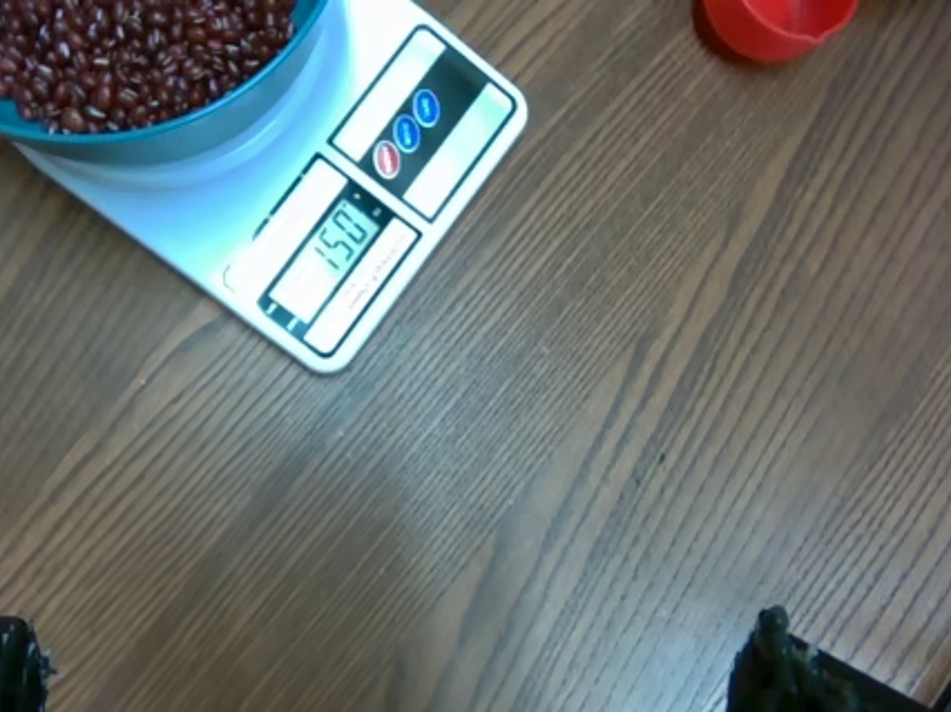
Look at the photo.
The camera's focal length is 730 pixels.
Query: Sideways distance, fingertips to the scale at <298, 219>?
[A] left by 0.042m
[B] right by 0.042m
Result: A
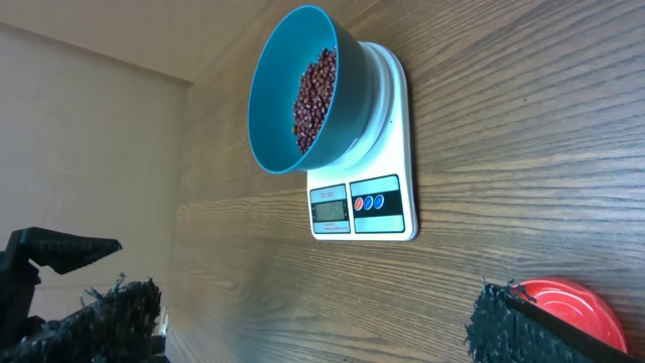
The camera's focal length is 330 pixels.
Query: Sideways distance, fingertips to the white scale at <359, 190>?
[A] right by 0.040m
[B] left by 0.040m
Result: A
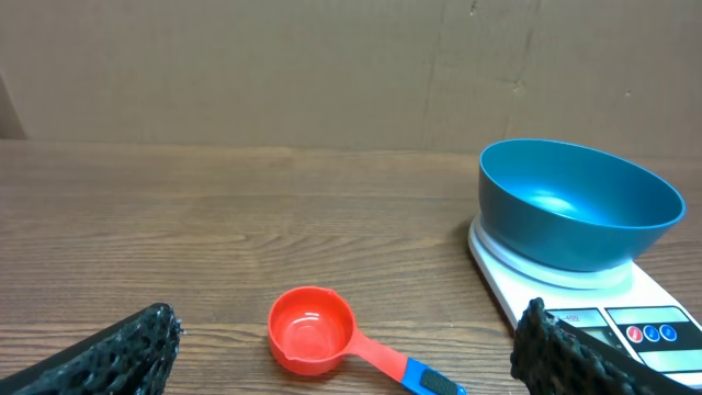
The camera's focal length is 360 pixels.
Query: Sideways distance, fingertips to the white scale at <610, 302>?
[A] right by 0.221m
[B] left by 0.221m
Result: A
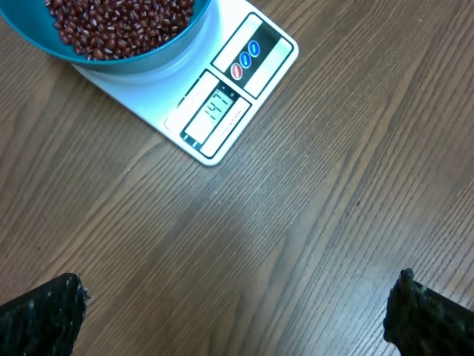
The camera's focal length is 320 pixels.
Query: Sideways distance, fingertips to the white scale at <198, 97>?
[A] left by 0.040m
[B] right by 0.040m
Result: A
